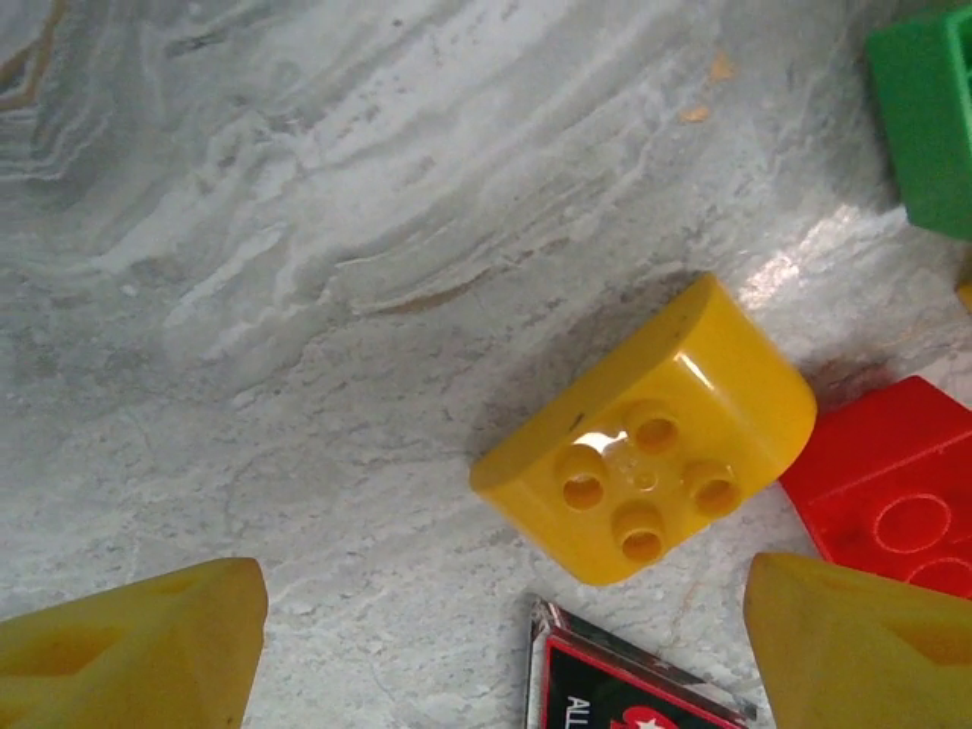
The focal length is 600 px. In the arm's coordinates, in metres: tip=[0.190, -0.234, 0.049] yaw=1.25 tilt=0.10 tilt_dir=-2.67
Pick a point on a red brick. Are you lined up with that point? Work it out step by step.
Red brick: pixel (896, 492)
Spot straight below the gripper: (509, 509)
Offset right in the image ~ 0.067 m
Offset up in the image ~ 0.008 m
Image right, in the arm's axes = (cos(yaw), sin(yaw)) = (cos(1.25), sin(1.25)) = (0.315, 0.949)
Image up, in the arm's axes = (-sin(yaw), cos(yaw)) = (-0.949, 0.315)
Move = offset right * image right + offset up * image up = 0.067 * (0.315, 0.949) + 0.008 * (-0.949, 0.315) = (0.014, 0.066) m
New position = tip + move = (0.190, -0.234) + (0.014, 0.066) = (0.204, -0.168) m
Length of the move = sqrt(0.014**2 + 0.066**2) = 0.067 m
Lined up (within 0.02 m)? 0.067 >= 0.02, so no
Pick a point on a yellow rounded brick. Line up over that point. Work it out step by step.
Yellow rounded brick: pixel (646, 457)
Spot straight below the gripper: (509, 509)
Offset right in the image ~ 0.024 m
Offset up in the image ~ 0.013 m
Image right, in the arm's axes = (cos(yaw), sin(yaw)) = (cos(1.25), sin(1.25)) = (0.315, 0.949)
Image up, in the arm's axes = (-sin(yaw), cos(yaw)) = (-0.949, 0.315)
Move = offset right * image right + offset up * image up = 0.024 * (0.315, 0.949) + 0.013 * (-0.949, 0.315) = (-0.005, 0.027) m
New position = tip + move = (0.190, -0.234) + (-0.005, 0.027) = (0.185, -0.207) m
Length of the move = sqrt((-0.005)**2 + 0.027**2) = 0.027 m
Lined up to begin with (within 0.02 m)? 0.027 >= 0.02, so no
